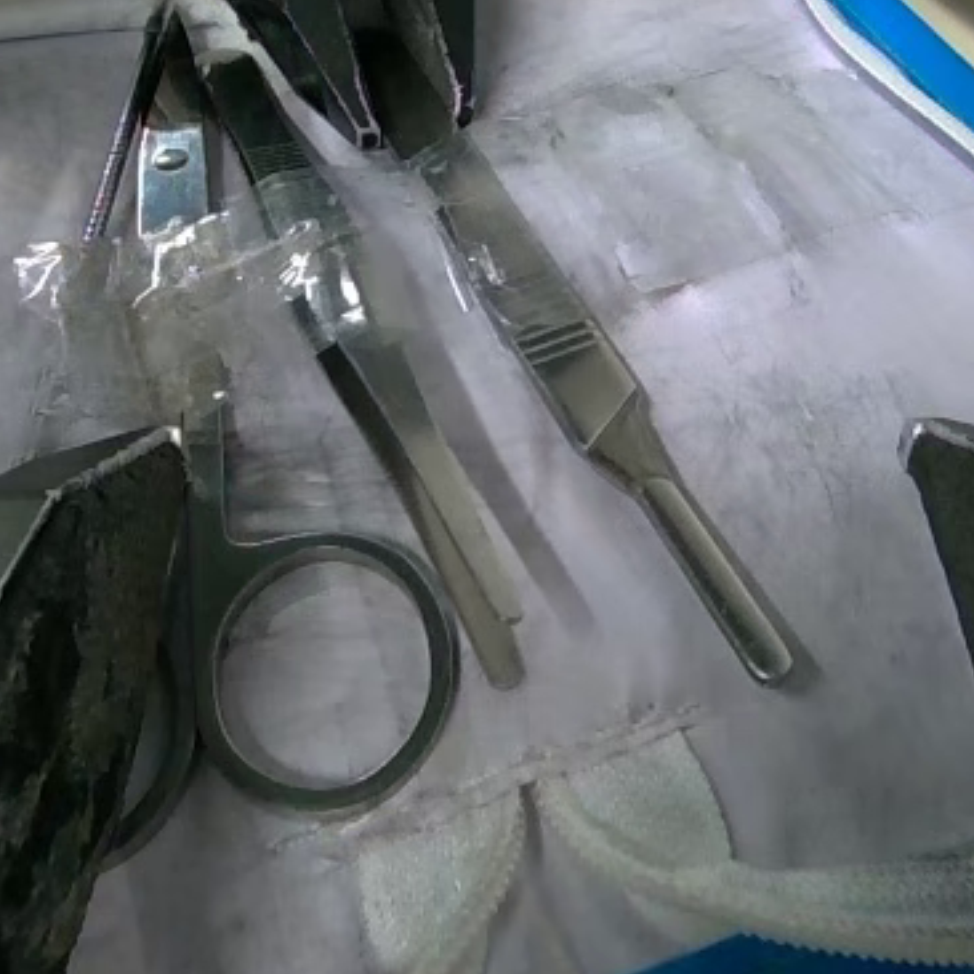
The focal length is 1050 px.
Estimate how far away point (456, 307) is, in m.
0.12
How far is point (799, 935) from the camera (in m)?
0.08
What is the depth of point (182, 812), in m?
0.09
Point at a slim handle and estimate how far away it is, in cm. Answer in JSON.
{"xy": [730, 592], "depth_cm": 9.9}
